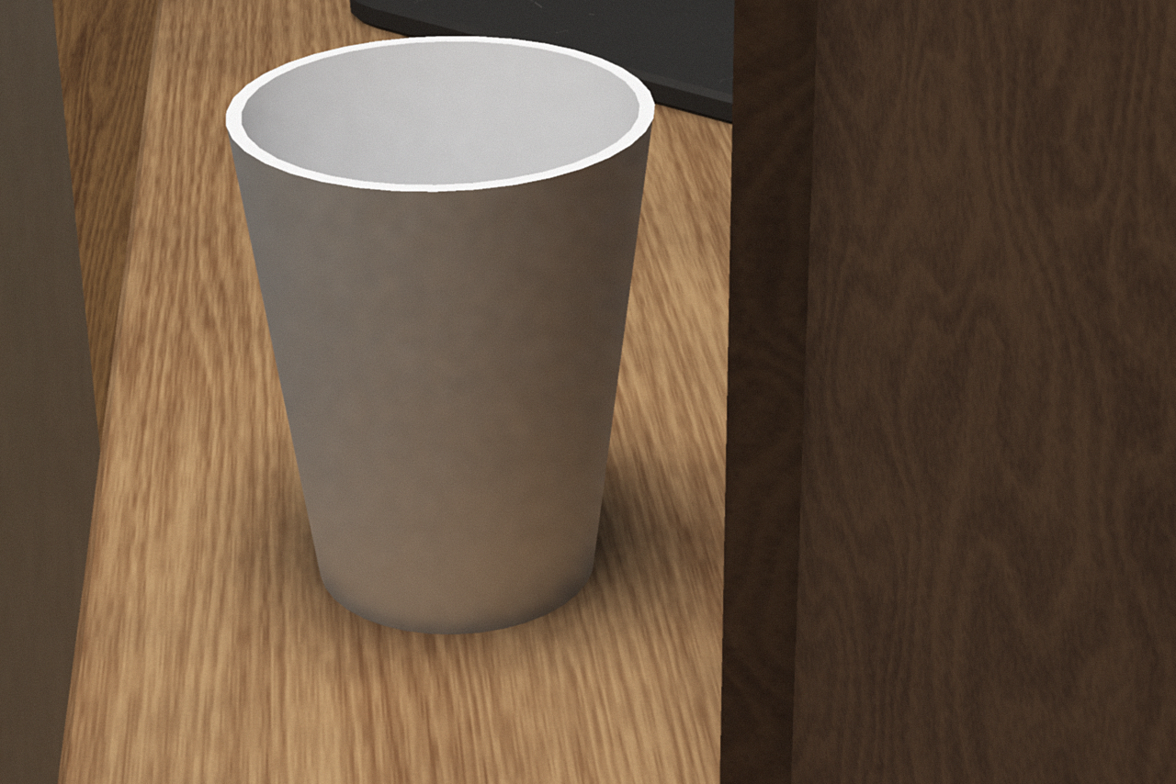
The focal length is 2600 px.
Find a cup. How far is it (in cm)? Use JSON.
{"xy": [446, 311], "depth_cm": 51.4}
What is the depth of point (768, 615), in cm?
37.7
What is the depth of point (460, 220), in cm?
50.3
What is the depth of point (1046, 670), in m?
0.275
